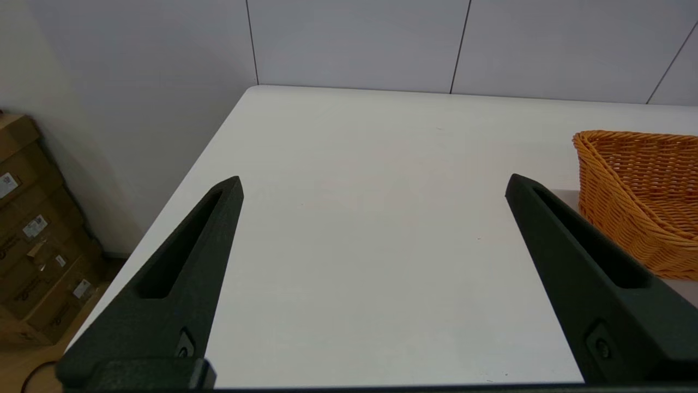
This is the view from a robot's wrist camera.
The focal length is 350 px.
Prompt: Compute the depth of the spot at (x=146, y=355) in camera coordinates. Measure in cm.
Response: Roughly 6.1 centimetres from the viewpoint.

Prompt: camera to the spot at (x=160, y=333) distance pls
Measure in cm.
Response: Estimated at 6.5 centimetres.

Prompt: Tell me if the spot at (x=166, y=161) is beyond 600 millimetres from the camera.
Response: Yes

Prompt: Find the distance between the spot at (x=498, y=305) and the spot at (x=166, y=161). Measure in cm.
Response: ~77.0 centimetres

